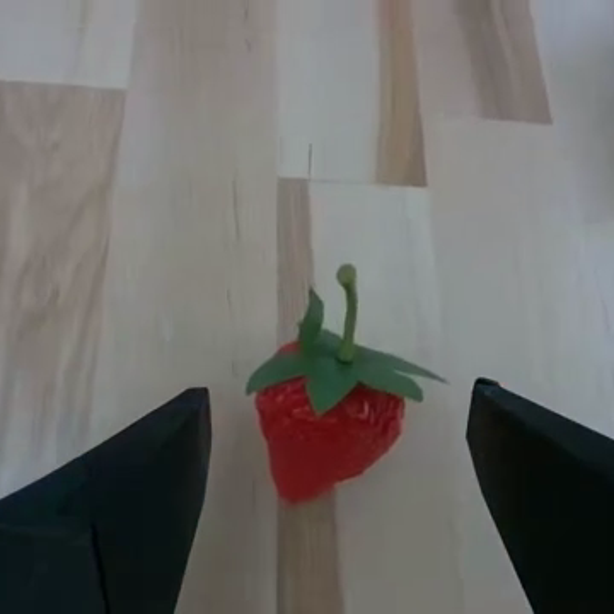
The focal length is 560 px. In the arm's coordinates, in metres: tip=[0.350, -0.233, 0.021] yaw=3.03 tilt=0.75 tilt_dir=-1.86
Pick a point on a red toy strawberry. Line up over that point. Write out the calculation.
Red toy strawberry: at (321, 425)
Going straight down, the gripper lands at: (336, 410)
Error right in the picture ≈ -0.004 m
Error up in the picture ≈ -0.003 m
Picture right, in the arm's axes = (cos(yaw), sin(yaw)) = (cos(3.03), sin(3.03)) = (-0.994, 0.111)
Picture up, in the arm's axes = (-sin(yaw), cos(yaw)) = (-0.111, -0.994)
Move = error right × picture right + error up × picture up = -0.004 × (-0.994, 0.111) + (-0.003) × (-0.111, -0.994) = (0.004, 0.003) m
Target = tip + move = (0.350, -0.233) + (0.004, 0.003) = (0.354, -0.230) m
Distance to move = √(0.004² + 0.003²) = 0.005 m
Lined up to begin with (within 0.02 m)? 0.005 < 0.02, so yes
